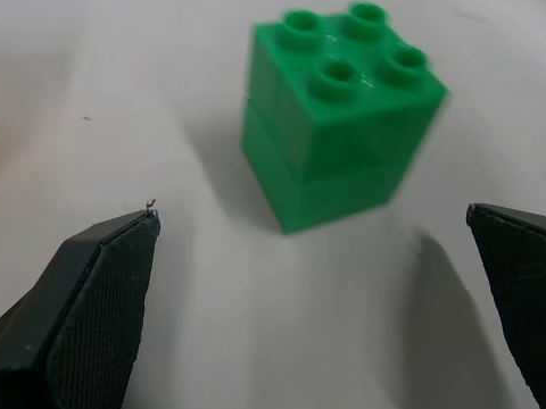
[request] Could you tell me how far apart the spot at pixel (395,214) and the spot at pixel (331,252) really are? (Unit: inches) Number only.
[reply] 0.8
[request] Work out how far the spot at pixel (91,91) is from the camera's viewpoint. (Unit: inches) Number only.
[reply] 5.1
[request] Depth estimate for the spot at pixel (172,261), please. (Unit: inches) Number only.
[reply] 4.0
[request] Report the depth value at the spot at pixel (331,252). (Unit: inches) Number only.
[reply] 4.2
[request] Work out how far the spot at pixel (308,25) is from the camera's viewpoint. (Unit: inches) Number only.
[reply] 3.8
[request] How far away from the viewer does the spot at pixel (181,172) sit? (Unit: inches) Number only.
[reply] 4.6
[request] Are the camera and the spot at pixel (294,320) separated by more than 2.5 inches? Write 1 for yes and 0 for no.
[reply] 1
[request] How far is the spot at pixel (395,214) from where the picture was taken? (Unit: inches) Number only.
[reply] 4.5
